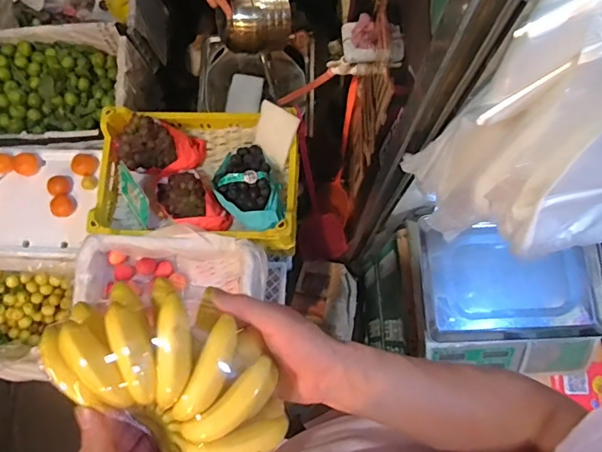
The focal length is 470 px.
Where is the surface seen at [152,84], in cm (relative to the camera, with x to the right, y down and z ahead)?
(-46.8, -44.7, 146.8)

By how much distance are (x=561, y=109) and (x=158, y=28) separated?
1523 millimetres

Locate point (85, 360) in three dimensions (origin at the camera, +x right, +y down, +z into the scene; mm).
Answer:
(-163, 102, 351)

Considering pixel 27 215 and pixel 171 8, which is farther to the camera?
pixel 171 8

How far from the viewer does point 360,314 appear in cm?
153.8

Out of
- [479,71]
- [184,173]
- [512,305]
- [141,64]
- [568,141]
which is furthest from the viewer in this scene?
[141,64]

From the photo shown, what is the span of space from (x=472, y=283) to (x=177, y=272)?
0.678 metres

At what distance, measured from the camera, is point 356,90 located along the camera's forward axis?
128.9 cm

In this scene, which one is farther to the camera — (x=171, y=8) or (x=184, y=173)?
(x=171, y=8)

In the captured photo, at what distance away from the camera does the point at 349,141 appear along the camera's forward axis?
137.4 centimetres

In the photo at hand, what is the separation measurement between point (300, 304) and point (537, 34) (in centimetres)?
129.1

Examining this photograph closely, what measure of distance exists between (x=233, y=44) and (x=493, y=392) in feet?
3.320

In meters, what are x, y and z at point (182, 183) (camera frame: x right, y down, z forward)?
(-0.268, -0.096, 1.054)

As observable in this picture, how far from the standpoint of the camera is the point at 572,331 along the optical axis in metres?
0.840

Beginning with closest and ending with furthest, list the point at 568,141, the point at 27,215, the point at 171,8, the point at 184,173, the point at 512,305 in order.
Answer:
1. the point at 568,141
2. the point at 512,305
3. the point at 184,173
4. the point at 27,215
5. the point at 171,8

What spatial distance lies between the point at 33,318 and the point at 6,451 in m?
0.786

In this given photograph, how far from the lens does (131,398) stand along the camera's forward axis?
356 millimetres

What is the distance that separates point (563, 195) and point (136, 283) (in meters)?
0.962

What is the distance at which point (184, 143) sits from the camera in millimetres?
1085

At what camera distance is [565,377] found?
3.101 ft

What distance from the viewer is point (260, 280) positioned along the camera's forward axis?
41.62 inches

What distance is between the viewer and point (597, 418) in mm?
372

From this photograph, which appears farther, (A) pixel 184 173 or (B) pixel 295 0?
(B) pixel 295 0
